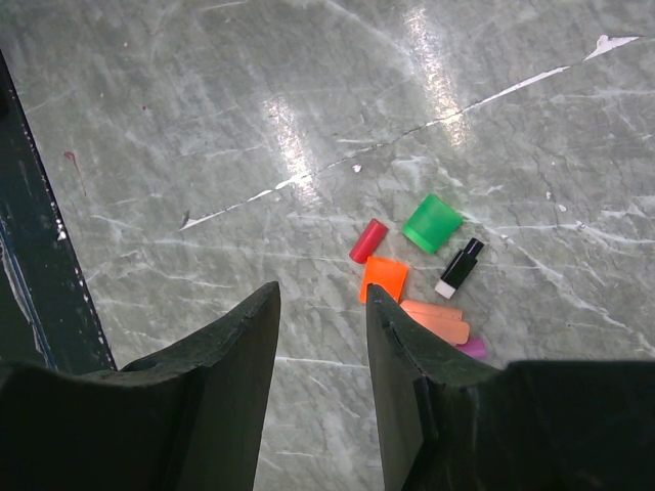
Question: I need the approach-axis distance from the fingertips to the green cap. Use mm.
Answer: 90 millimeters

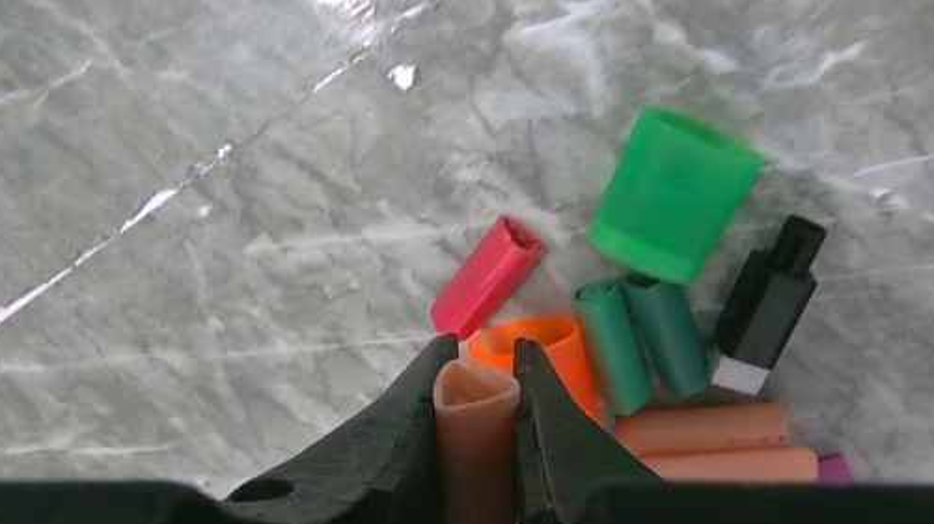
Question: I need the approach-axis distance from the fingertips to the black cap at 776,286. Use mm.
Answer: 15 millimeters

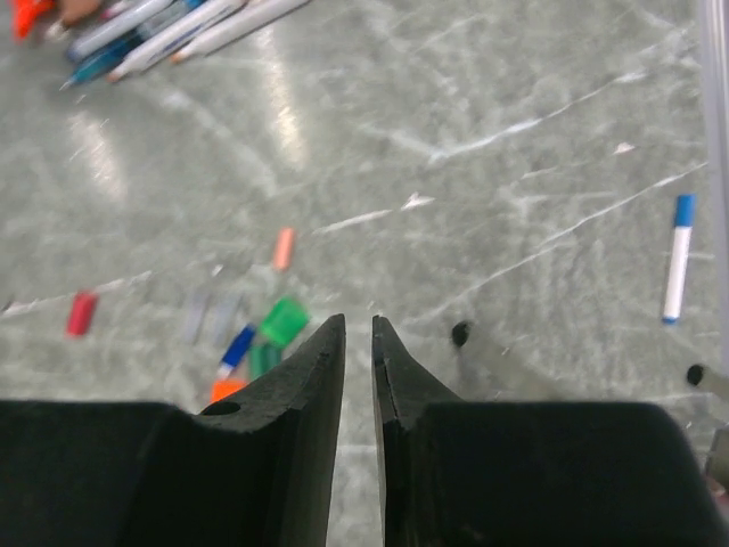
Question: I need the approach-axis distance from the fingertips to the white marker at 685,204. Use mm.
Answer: 232 millimeters

